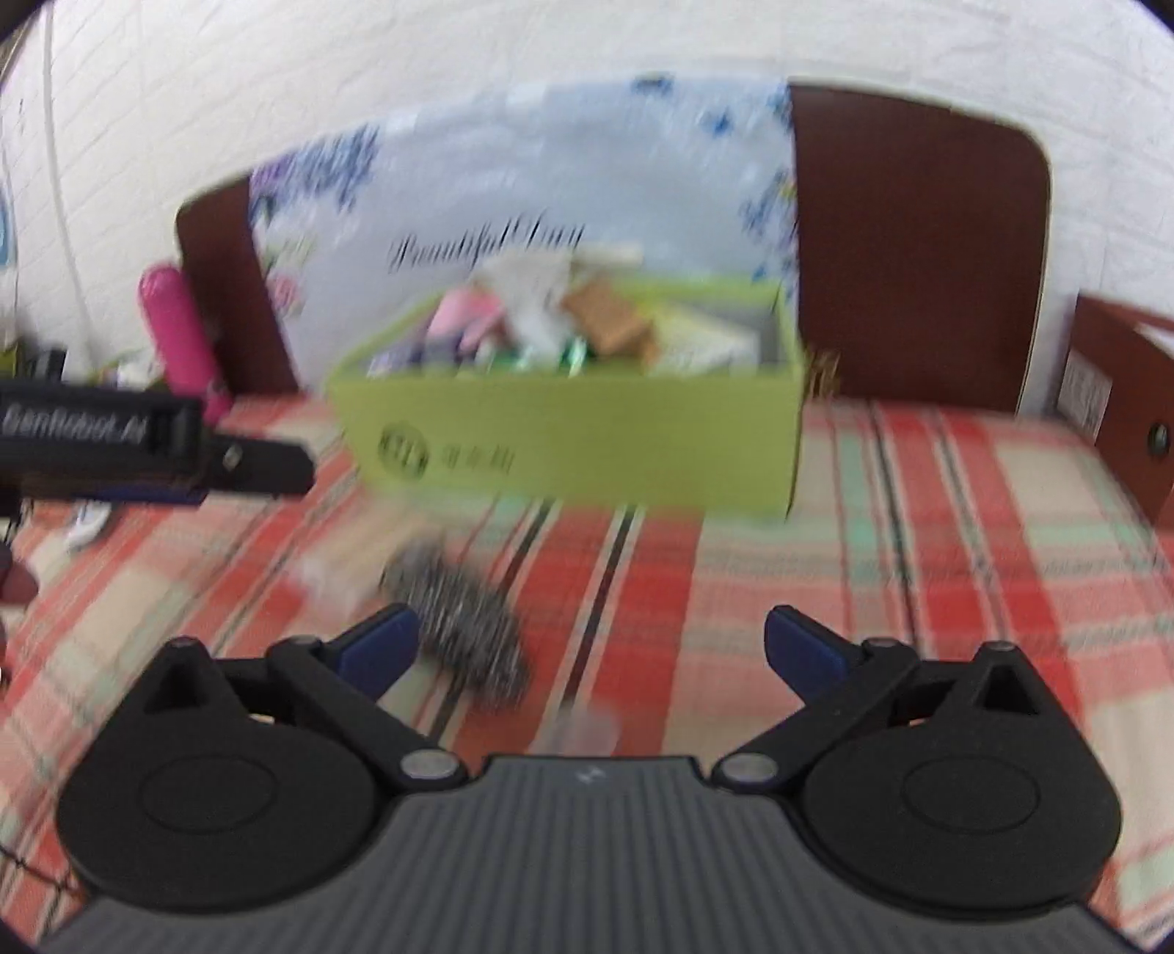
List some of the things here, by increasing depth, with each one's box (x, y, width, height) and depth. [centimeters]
- green box: [327, 276, 479, 238]; 28.1 cm
- small brown box: [561, 278, 91, 79]; 29.4 cm
- small white object: [646, 305, 114, 69]; 30.7 cm
- small white object: [476, 249, 98, 114]; 31.0 cm
- small white object: [474, 338, 24, 31]; 32.4 cm
- small white object: [572, 242, 72, 28]; 38.3 cm
- pink object: [426, 288, 79, 65]; 41.0 cm
- pink object: [139, 264, 94, 160]; 44.2 cm
- small white object: [114, 351, 48, 39]; 51.6 cm

